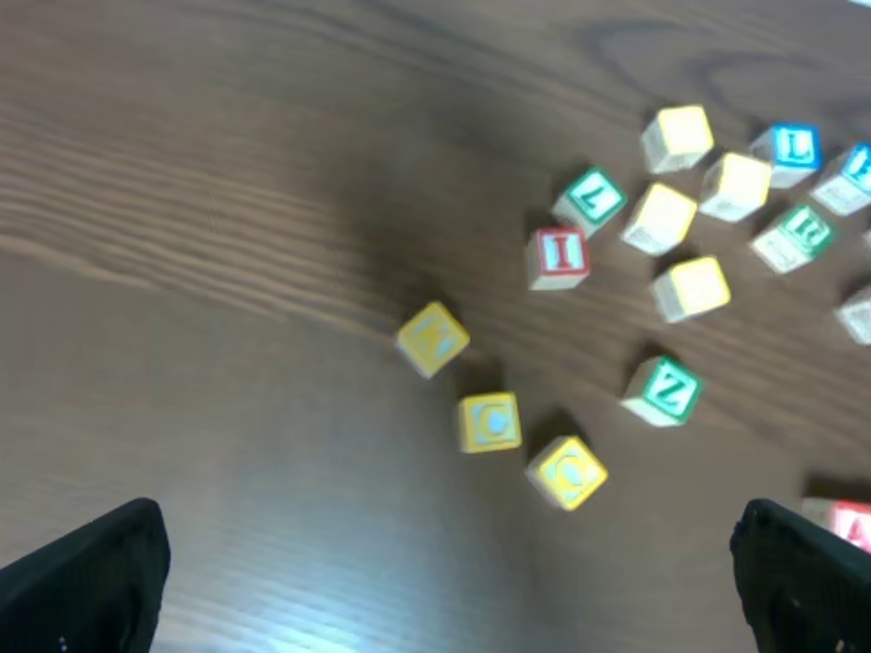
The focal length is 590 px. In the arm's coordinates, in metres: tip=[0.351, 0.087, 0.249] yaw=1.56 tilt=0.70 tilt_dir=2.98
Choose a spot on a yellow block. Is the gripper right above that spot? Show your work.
Yellow block: at (490, 423)
Where the gripper would land: (387, 485)
Gap right in the picture ≈ 0.055 m
Gap up in the picture ≈ 0.035 m
Picture right, in the arm's axes = (cos(yaw), sin(yaw)) = (cos(1.56), sin(1.56)) = (0.011, 1.000)
Picture up, in the arm's axes = (-sin(yaw), cos(yaw)) = (-1.000, 0.011)
Move = gap right × picture right + gap up × picture up = 0.055 × (0.011, 1.000) + 0.035 × (-1.000, 0.011) = (-0.034, 0.055) m
New position = tip + move = (0.351, 0.087) + (-0.034, 0.055) = (0.317, 0.142) m
Distance to move = √((-0.034)² + 0.055²) = 0.065 m
Lined up (within 0.02 m)? 0.065 ≥ 0.02, so no
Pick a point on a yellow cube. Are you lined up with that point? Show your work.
Yellow cube: at (430, 338)
Where the gripper would land: (387, 485)
Gap right in the picture ≈ 0.021 m
Gap up in the picture ≈ 0.081 m
Picture right, in the arm's axes = (cos(yaw), sin(yaw)) = (cos(1.56), sin(1.56)) = (0.011, 1.000)
Picture up, in the arm's axes = (-sin(yaw), cos(yaw)) = (-1.000, 0.011)
Move = gap right × picture right + gap up × picture up = 0.021 × (0.011, 1.000) + 0.081 × (-1.000, 0.011) = (-0.081, 0.022) m
New position = tip + move = (0.351, 0.087) + (-0.081, 0.022) = (0.270, 0.109) m
Distance to move = √((-0.081)² + 0.022²) = 0.084 m
Lined up (within 0.02 m)? 0.084 ≥ 0.02, so no
